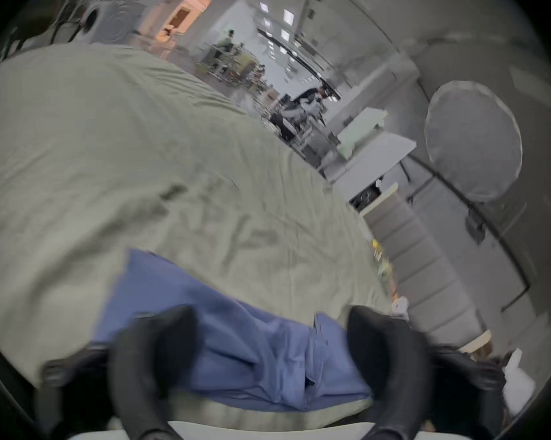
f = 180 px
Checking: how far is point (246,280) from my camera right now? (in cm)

Somewhere near 23 cm.

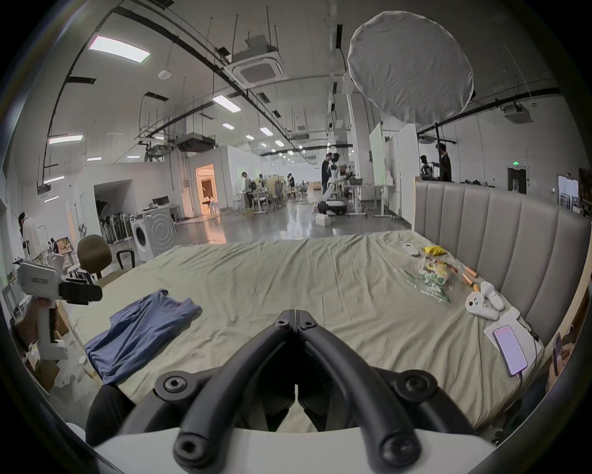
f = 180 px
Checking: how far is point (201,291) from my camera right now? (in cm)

Somewhere near 63 cm.

